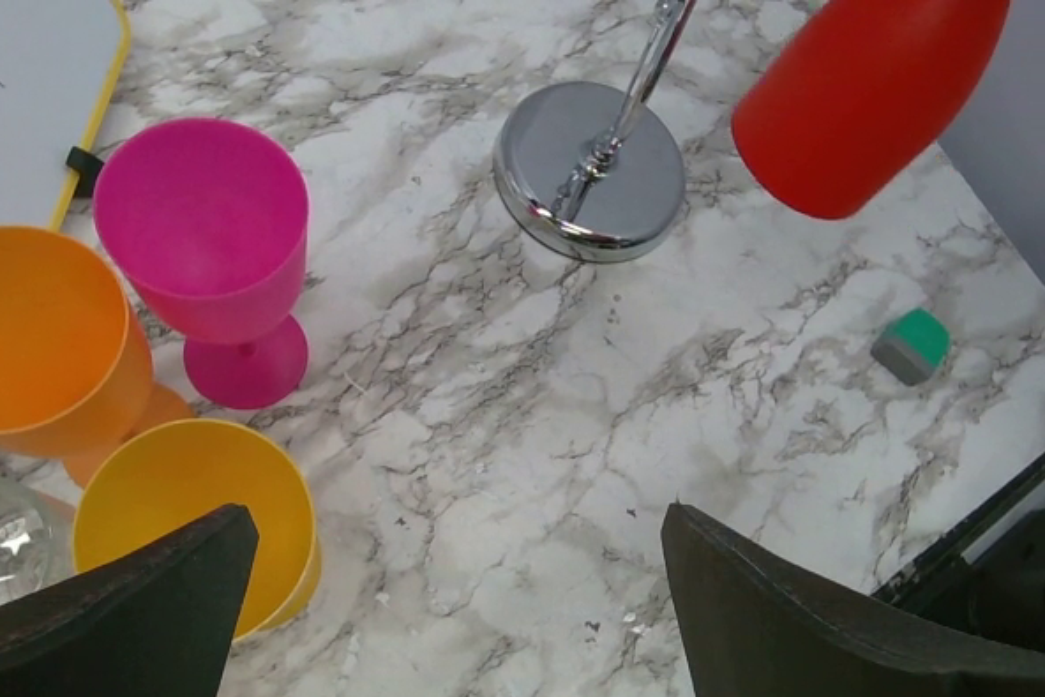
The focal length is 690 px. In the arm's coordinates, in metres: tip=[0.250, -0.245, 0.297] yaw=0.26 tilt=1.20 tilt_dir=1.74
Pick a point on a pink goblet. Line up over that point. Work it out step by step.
Pink goblet: at (203, 207)
Spot straight below the gripper: (373, 606)
Gap right in the image ≈ -0.095 m
Gap up in the image ≈ 0.171 m
Image right, in the arm's axes = (cos(yaw), sin(yaw)) = (cos(0.26), sin(0.26)) = (0.966, 0.257)
Image up, in the arm's axes = (-sin(yaw), cos(yaw)) = (-0.257, 0.966)
Move = gap right · image right + gap up · image up = -0.095 · (0.966, 0.257) + 0.171 · (-0.257, 0.966) = (-0.136, 0.141) m
New position = tip + move = (0.250, -0.245) + (-0.136, 0.141) = (0.114, -0.104) m
Distance to move = √((-0.136)² + 0.141²) = 0.196 m
Lined up to begin with (within 0.02 m)? 0.196 ≥ 0.02, so no
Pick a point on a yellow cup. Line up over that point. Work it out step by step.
Yellow cup: at (184, 468)
Spot straight below the gripper: (373, 606)
Gap right in the image ≈ -0.086 m
Gap up in the image ≈ 0.043 m
Image right, in the arm's axes = (cos(yaw), sin(yaw)) = (cos(0.26), sin(0.26)) = (0.966, 0.257)
Image up, in the arm's axes = (-sin(yaw), cos(yaw)) = (-0.257, 0.966)
Move = gap right · image right + gap up · image up = -0.086 · (0.966, 0.257) + 0.043 · (-0.257, 0.966) = (-0.094, 0.019) m
New position = tip + move = (0.250, -0.245) + (-0.094, 0.019) = (0.156, -0.226) m
Distance to move = √((-0.094)² + 0.019²) = 0.096 m
Lined up to begin with (within 0.02 m)? 0.096 ≥ 0.02, so no
